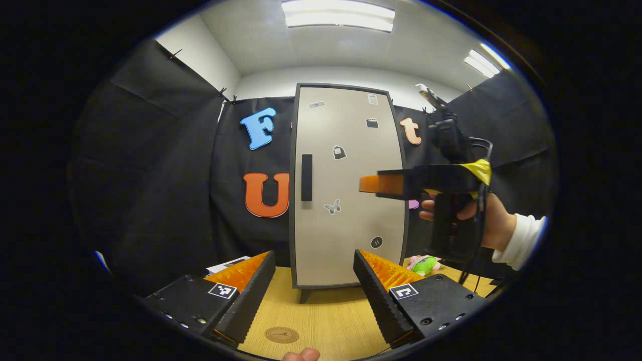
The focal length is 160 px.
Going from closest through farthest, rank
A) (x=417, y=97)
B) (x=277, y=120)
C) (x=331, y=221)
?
(x=331, y=221)
(x=277, y=120)
(x=417, y=97)

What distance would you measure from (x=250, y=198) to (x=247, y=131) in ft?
1.703

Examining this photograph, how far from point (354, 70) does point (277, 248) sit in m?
1.955

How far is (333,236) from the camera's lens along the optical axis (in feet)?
1.449

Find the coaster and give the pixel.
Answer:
[282, 334]

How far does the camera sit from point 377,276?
0.094 m

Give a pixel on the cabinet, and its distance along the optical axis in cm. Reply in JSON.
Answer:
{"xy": [346, 185], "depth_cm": 46.8}

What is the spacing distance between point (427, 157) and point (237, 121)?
144.5 cm

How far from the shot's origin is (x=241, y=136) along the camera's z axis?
952 millimetres

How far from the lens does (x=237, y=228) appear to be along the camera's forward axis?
32.44 inches

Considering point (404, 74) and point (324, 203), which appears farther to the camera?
point (404, 74)

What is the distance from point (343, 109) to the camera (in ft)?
1.665

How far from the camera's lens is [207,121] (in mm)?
809

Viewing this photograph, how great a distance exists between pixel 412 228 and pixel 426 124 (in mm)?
982

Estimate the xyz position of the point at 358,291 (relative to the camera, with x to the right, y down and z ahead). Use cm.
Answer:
(16.4, 51.9, 49.8)

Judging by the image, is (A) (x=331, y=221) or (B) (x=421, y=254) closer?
(A) (x=331, y=221)

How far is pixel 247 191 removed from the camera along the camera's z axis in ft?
2.831

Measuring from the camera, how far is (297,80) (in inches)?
52.25

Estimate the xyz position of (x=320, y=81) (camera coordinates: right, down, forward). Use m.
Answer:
(0.022, -1.122, 1.312)

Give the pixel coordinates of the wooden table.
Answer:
[321, 316]
